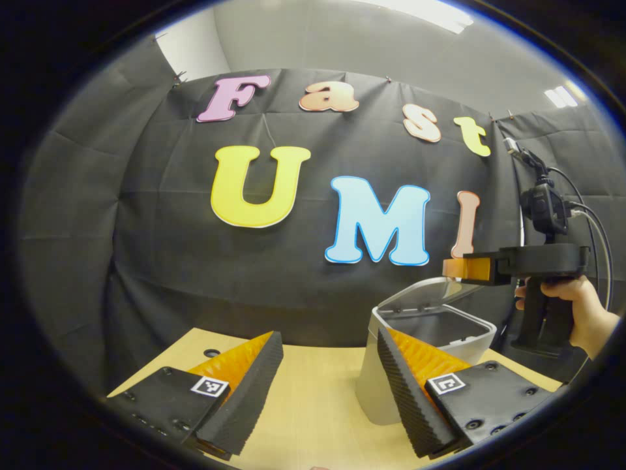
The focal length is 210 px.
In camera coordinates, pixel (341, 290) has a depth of 72.6 cm.
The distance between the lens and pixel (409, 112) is 80.2 cm.
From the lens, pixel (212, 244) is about 74.6 cm away.
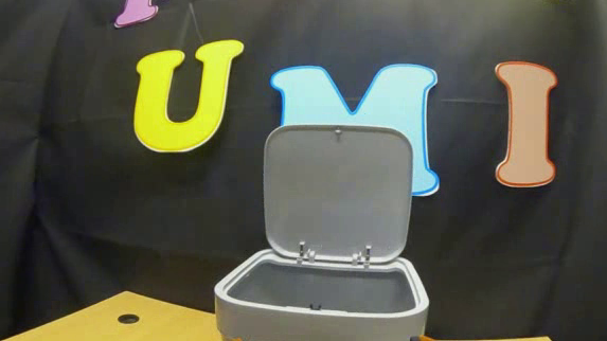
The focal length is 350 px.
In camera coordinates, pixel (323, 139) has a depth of 41.3 cm.
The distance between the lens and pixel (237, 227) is 70.5 cm.
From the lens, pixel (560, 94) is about 54.5 cm away.
